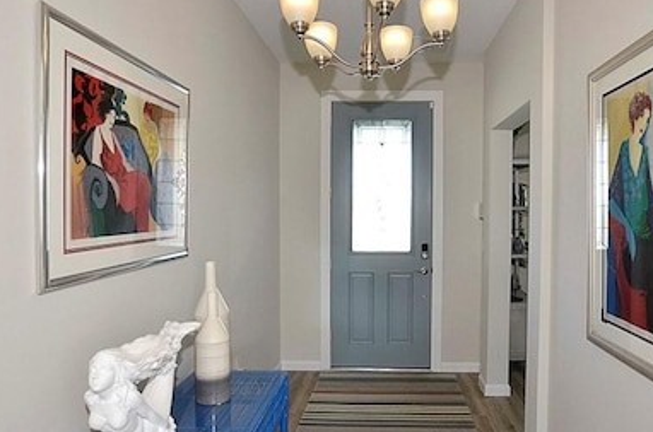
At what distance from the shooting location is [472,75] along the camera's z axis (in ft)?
13.0

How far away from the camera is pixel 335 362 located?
416 cm

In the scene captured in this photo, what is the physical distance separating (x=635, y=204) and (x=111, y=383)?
5.15ft

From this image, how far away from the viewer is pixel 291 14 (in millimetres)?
1538

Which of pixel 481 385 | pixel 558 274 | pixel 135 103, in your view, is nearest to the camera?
pixel 135 103

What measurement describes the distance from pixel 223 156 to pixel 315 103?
1.62 m

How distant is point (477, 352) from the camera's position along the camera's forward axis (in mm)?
4002

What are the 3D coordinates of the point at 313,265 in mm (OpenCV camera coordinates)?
(-92, 420, 4185)

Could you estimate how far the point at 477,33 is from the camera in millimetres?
3264

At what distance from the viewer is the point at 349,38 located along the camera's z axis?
3405mm

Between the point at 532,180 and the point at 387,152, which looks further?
the point at 387,152

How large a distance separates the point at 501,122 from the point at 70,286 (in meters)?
2.75

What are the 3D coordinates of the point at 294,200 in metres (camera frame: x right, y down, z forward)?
(-0.25, -0.13, 4.18)

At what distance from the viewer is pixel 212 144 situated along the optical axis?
8.41 feet

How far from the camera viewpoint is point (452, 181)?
3.99 metres

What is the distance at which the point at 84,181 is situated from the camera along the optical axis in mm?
1492

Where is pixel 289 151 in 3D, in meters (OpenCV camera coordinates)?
(-0.29, -0.54, 4.18)

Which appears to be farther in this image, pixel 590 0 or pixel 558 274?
pixel 558 274

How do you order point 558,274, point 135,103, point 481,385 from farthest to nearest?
point 481,385, point 558,274, point 135,103

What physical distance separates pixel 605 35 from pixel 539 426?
1.80 meters

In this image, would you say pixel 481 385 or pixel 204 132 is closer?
pixel 204 132

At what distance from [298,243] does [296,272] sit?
0.25 metres

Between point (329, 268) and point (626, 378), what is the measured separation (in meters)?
2.80
